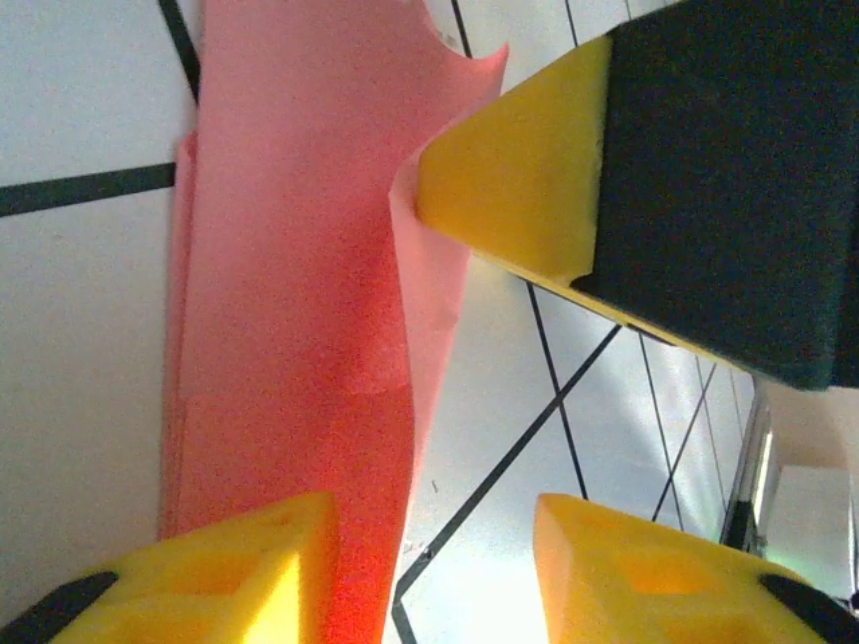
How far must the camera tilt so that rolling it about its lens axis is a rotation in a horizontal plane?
Around 51 degrees
